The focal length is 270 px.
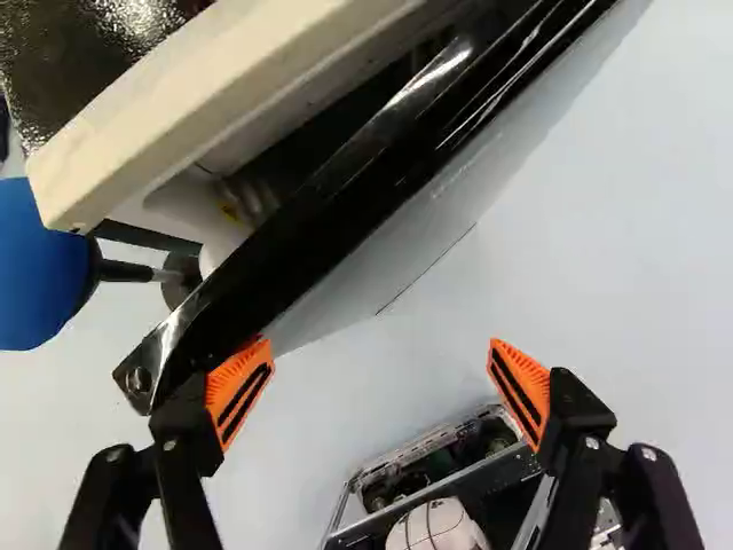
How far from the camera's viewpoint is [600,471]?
0.311 feet

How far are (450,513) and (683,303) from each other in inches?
37.12

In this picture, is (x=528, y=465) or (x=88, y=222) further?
(x=528, y=465)

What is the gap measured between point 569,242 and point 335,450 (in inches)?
39.89

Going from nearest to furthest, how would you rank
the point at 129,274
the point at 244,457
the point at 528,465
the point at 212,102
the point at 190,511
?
the point at 190,511 → the point at 212,102 → the point at 528,465 → the point at 129,274 → the point at 244,457

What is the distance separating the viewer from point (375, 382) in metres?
0.896

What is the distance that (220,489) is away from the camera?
3.041ft

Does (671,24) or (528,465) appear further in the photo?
(671,24)

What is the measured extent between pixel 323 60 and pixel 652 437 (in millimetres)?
1225

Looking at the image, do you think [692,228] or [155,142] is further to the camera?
[692,228]

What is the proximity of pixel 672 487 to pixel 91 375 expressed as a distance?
158.8 centimetres

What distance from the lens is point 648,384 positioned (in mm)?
813

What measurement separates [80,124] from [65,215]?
0.057 m

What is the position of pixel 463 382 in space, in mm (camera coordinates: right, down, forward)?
(273, 304, 872)

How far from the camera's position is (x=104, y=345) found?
1048 mm

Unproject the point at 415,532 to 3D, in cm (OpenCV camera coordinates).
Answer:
(6.5, 42.7, 46.9)

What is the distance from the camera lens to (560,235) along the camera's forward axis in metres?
0.870

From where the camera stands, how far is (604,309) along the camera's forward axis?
842mm

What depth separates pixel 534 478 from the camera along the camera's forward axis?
539 mm

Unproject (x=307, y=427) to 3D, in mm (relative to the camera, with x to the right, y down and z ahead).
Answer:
(-234, 471, 911)

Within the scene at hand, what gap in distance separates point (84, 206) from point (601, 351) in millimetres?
1125

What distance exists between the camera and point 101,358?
1.047m

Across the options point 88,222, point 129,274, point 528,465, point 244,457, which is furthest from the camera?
point 244,457
